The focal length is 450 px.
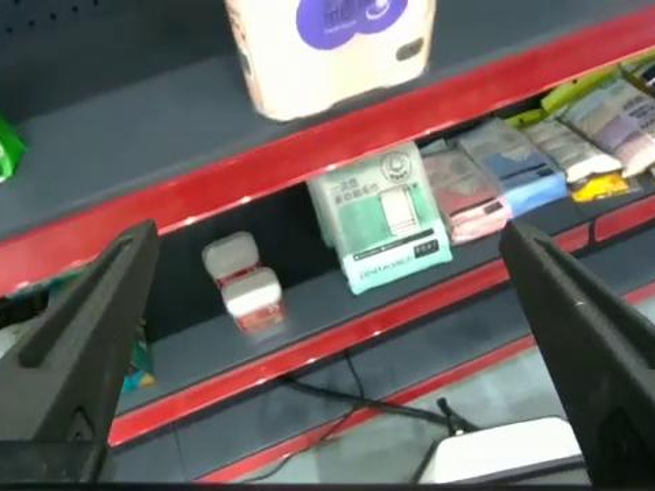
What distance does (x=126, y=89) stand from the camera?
0.411m

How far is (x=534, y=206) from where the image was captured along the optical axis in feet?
2.617

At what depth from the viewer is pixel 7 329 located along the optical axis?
1.658 ft

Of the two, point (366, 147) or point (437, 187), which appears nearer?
point (366, 147)

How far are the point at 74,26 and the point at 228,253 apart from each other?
349 mm

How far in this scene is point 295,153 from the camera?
1.190ft

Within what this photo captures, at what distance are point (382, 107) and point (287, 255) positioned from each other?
441 millimetres

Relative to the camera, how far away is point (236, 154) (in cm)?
34.9

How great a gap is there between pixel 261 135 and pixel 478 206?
19.84 inches

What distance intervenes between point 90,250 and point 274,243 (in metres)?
0.455

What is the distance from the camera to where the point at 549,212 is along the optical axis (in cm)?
80.0

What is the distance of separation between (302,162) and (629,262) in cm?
112.9

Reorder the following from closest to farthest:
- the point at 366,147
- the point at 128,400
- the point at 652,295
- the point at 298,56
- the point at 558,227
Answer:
the point at 298,56
the point at 366,147
the point at 128,400
the point at 558,227
the point at 652,295

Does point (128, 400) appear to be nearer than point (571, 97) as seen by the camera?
Yes

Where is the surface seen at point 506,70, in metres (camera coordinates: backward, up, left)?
(-0.388, 0.147, -0.150)

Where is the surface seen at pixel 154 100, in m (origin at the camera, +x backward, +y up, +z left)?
(-0.398, 0.131, 0.156)

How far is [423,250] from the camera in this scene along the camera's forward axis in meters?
0.724

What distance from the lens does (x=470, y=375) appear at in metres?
1.079

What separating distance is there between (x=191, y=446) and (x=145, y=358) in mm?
378

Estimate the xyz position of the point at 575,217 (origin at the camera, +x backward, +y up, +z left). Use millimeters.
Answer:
(-794, 47, -421)

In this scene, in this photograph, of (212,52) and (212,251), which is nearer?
(212,52)

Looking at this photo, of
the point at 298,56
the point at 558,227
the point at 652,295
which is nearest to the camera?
the point at 298,56

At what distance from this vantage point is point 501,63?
0.383m
